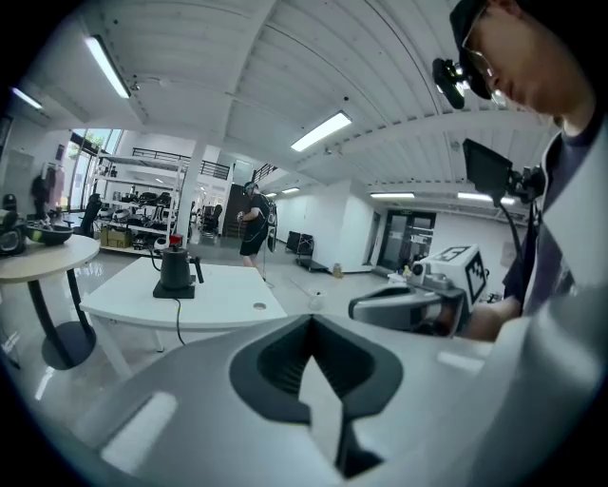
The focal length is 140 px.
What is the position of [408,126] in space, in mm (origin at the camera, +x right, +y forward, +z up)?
(1383, 1394, 1616)

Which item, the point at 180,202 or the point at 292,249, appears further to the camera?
the point at 292,249

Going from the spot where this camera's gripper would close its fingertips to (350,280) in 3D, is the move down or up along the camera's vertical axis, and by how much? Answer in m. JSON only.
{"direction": "down", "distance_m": 1.005}

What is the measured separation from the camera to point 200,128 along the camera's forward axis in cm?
220.9

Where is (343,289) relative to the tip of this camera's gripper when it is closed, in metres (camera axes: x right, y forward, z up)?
(0.818, 3.036, -1.007)

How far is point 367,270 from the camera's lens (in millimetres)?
5216

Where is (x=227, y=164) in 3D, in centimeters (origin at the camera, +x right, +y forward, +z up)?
(-466.2, 713.1, 464.3)

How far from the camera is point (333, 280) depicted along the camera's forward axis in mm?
3719

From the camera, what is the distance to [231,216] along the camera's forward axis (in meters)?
5.149

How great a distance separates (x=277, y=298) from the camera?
2206 mm

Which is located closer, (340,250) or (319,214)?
(340,250)

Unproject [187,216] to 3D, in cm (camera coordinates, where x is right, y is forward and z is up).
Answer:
(-257.2, 253.4, 58.2)

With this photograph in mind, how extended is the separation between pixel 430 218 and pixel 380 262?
252.8cm

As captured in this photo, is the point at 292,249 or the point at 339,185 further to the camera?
the point at 292,249

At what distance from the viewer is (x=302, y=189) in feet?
18.185

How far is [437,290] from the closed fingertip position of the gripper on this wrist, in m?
0.152

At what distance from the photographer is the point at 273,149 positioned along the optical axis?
10.275 ft

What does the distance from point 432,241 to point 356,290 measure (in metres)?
3.434

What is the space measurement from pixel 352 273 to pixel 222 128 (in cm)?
526.2

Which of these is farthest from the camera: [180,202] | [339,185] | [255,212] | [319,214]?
[319,214]

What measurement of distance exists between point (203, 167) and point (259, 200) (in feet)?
25.365

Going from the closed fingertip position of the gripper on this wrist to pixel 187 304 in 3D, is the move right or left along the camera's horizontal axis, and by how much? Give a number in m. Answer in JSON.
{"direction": "left", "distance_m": 0.460}

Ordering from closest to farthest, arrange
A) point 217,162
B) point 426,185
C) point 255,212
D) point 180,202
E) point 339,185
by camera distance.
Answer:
point 255,212 → point 180,202 → point 426,185 → point 339,185 → point 217,162

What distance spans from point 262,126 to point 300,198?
11.409 ft

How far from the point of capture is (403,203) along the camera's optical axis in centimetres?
426.5

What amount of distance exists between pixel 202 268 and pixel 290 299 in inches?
67.88

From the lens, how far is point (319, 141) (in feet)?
8.139
